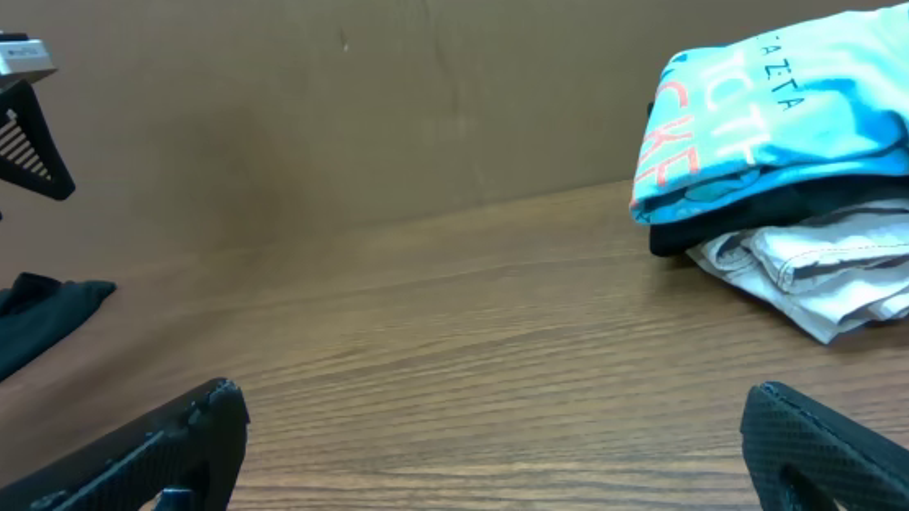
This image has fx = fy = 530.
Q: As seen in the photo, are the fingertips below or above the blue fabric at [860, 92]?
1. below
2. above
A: 1
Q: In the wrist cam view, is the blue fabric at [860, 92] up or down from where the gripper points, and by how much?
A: up: 0.3 inches
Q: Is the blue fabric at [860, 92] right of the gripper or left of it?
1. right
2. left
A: 1
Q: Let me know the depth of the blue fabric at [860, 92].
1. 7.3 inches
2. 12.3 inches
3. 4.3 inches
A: 2
